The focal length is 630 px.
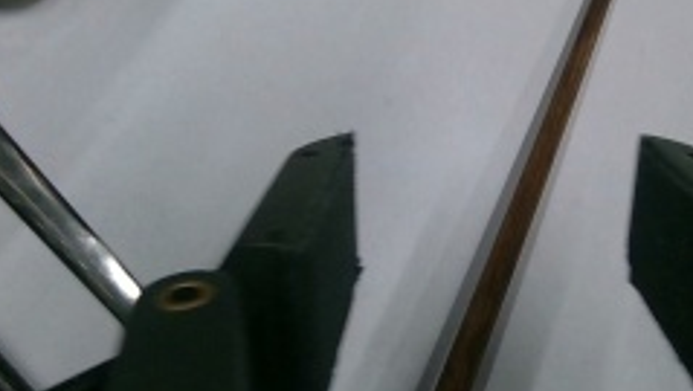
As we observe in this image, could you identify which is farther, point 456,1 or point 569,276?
point 456,1

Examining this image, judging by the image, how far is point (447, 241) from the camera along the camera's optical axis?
0.453ft

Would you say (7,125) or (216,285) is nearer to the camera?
(216,285)

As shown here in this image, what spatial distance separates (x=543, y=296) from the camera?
0.132 m

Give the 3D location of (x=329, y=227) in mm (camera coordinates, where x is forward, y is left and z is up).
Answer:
(81, 2, -4)

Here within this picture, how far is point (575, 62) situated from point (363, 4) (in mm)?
58

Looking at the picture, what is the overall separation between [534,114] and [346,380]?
0.249 ft

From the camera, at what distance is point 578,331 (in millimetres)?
129

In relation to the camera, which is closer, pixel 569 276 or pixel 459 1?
pixel 569 276

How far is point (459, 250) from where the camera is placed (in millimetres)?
137

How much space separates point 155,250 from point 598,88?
0.365ft

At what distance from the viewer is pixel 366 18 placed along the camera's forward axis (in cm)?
16.4

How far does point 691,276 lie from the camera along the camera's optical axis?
0.076m

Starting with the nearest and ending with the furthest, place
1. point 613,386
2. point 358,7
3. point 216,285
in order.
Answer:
1. point 216,285
2. point 613,386
3. point 358,7

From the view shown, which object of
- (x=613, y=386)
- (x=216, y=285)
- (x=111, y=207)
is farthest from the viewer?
(x=111, y=207)

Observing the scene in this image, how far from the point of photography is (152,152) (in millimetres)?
149

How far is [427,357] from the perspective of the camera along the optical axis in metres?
0.128

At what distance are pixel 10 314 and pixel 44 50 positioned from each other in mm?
64

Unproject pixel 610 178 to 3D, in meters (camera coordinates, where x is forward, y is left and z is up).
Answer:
(0.142, -0.063, 0.004)

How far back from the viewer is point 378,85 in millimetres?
155

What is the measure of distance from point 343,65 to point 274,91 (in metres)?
0.018

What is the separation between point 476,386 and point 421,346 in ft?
0.044

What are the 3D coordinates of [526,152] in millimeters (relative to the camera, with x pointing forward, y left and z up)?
(146, -43, 10)
